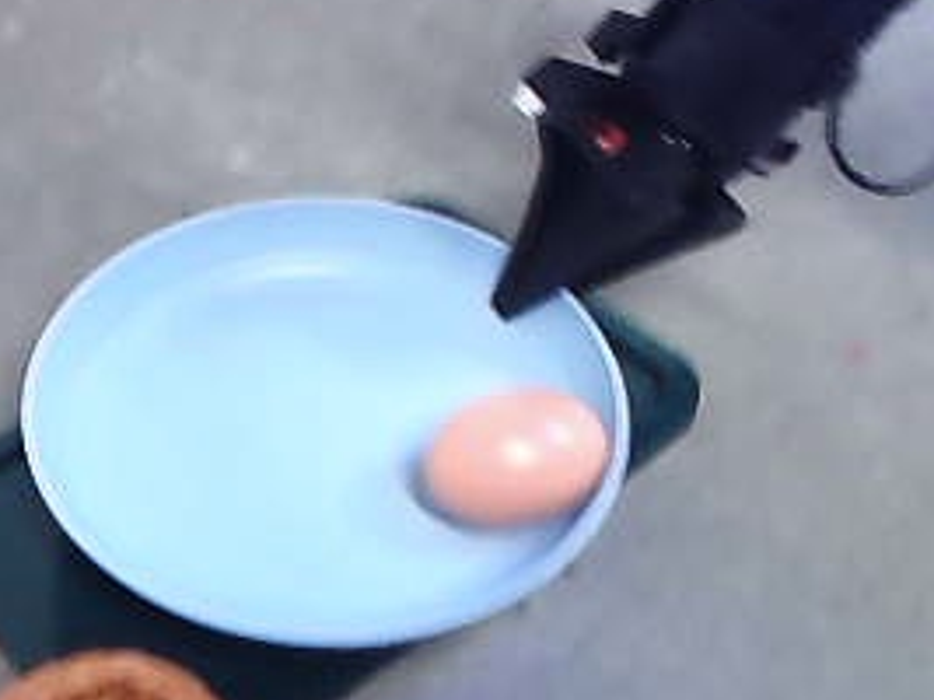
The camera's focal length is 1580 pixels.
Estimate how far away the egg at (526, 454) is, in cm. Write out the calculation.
True span: about 6.5 cm
Edges: (421, 478), (606, 437)
Apparent span = sqrt((606 - 421)^2 + (478 - 437)^2) = 189 px
Depth = focal length * true span / apparent span = 1580 * 6.5 / 189 = 54.3 cm
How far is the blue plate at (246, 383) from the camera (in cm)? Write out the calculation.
True span: about 21.4 cm
Edges: (22, 423), (627, 423)
Apparent span = 627 - 22 = 605 px
Depth = focal length * true span / apparent span = 1580 * 21.4 / 605 = 55.9 cm
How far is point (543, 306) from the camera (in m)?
0.608
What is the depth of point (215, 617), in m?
0.513
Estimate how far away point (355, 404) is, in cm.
60.0
